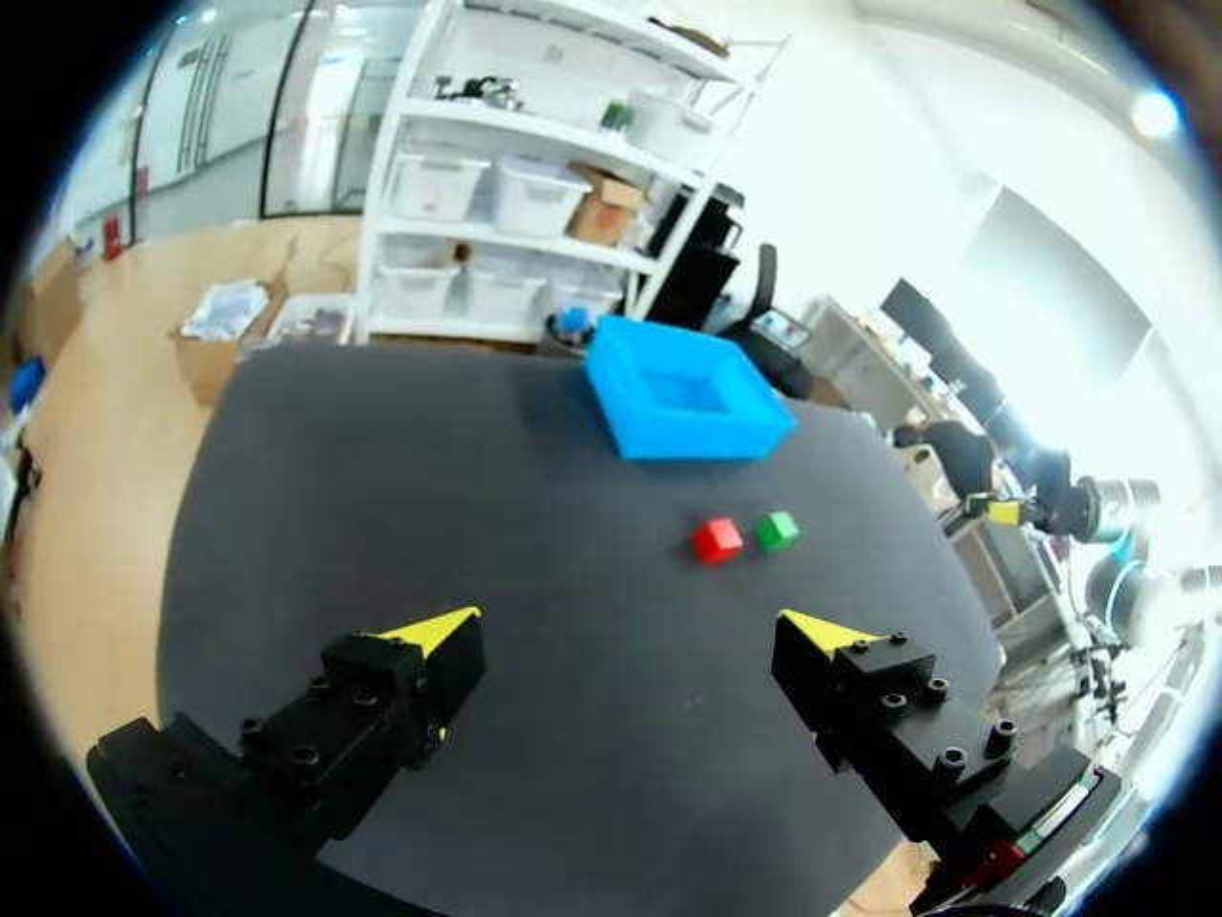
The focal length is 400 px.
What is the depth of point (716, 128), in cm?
105.8
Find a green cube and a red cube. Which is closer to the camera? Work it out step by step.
Green cube: pixel (778, 530), depth: about 40.1 cm
Red cube: pixel (718, 543), depth: about 35.3 cm
Depths: 35.3 < 40.1
Answer: red cube
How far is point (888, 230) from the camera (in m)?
2.138
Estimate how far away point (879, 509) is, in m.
0.600
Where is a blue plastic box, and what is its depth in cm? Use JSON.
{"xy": [680, 392], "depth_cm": 54.1}
